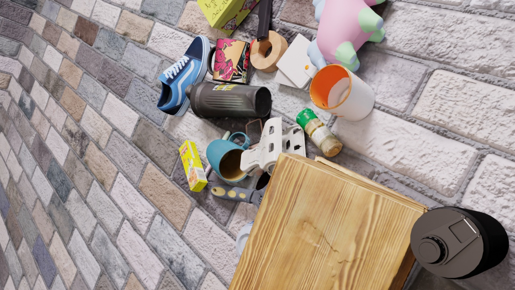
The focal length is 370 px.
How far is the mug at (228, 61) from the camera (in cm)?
90.8
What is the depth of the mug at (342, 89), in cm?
68.0
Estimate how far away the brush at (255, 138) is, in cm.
85.6
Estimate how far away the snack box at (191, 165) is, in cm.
96.2
